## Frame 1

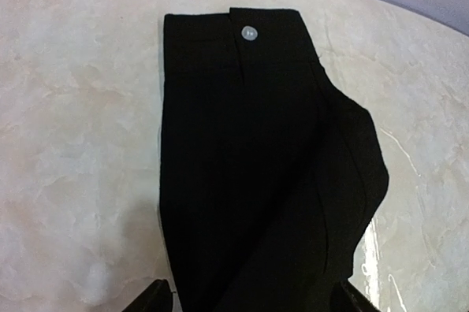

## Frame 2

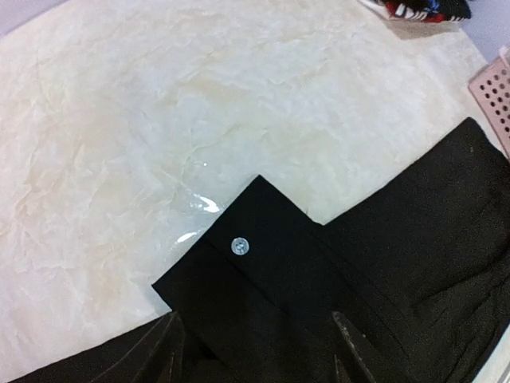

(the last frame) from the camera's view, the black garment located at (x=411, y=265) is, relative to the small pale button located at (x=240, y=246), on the right.
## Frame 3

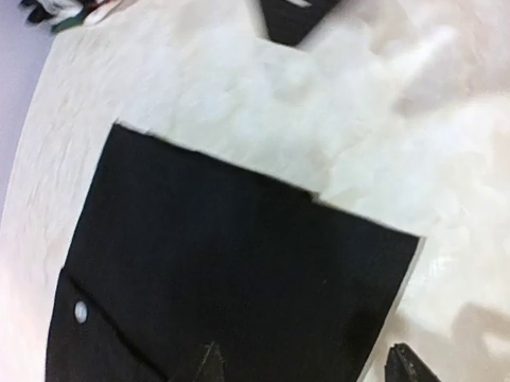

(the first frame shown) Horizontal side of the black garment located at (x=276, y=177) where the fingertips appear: left
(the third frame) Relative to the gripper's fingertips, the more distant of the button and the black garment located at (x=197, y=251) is the button.
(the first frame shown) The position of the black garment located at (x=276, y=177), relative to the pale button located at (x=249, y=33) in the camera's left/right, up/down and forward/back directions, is 1.6 cm right, 10.2 cm down and 2.2 cm back.
